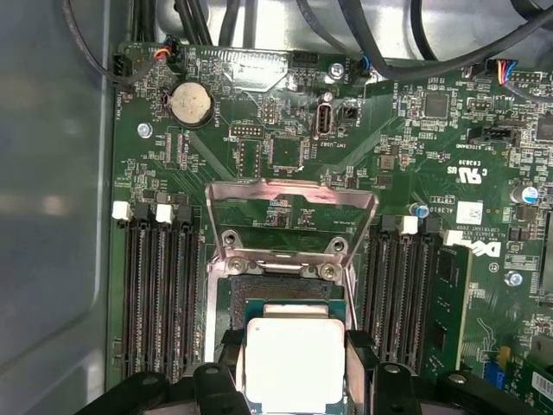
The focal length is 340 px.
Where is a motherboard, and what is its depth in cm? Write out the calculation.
Location: (268, 155)
Opposite edges: (113, 213), (547, 239)
Span in pixels = √((547 - 113)² + (239 - 213)²) = 435 px
Actual span ≈ 22.2 cm
Depth = focal length × actual span / span in pixels = 340 × 22.2 / 435 = 17.4 cm
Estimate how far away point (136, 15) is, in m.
0.186
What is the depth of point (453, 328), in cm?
15.4
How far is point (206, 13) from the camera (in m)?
0.188
